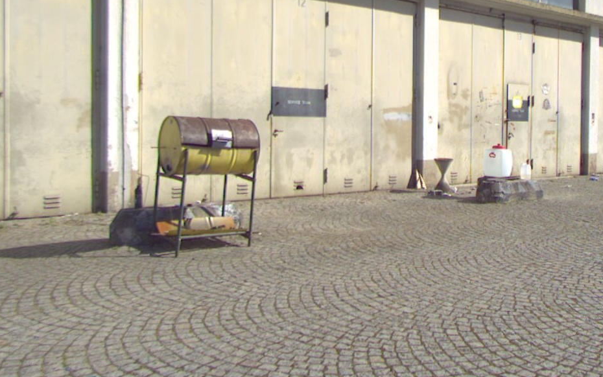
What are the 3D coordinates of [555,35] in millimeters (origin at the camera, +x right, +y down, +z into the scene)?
(6179, -3553, 14830)

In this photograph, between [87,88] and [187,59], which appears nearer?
[87,88]

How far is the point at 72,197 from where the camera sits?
9.02 meters

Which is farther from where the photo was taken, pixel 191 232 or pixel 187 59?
pixel 187 59

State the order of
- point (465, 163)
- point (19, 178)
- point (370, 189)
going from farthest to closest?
1. point (465, 163)
2. point (370, 189)
3. point (19, 178)

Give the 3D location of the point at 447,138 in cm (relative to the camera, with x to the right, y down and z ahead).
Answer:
(299, -97, 1290)

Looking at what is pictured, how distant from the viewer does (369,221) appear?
332 inches

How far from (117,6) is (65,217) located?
279 cm

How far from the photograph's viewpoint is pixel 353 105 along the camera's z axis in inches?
453

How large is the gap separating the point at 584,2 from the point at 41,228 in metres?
13.4

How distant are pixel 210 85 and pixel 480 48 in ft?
20.8

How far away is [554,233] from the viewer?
7.61m

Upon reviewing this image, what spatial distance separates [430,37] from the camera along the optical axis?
12256 millimetres

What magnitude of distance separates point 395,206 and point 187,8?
4.22m

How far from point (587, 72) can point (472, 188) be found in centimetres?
624

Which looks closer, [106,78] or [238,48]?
[106,78]

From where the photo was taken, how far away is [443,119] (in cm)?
1284

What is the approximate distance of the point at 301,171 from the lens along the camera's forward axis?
1102 centimetres

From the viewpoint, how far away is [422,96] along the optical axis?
487 inches

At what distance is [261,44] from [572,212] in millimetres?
5438

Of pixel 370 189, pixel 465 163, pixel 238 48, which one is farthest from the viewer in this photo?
pixel 465 163

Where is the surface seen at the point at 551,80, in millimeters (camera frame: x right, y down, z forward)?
(6032, -2490, 14833)

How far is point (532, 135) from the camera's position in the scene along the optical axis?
14.5 m
